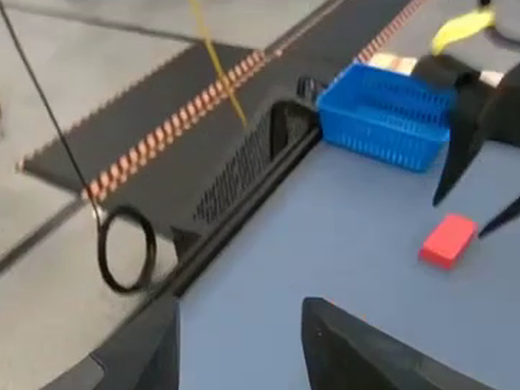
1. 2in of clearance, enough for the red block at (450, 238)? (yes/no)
yes
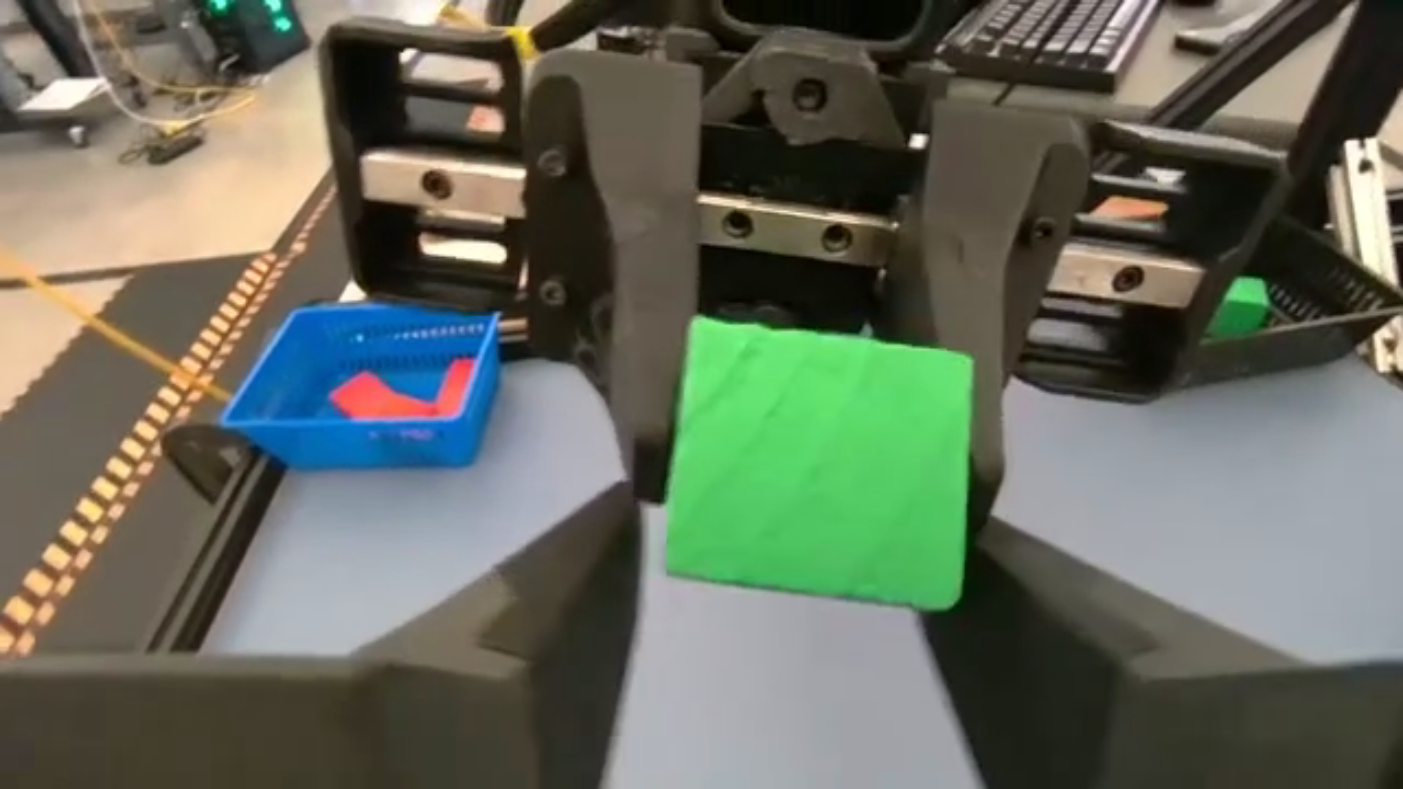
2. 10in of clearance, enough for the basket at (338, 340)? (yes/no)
yes
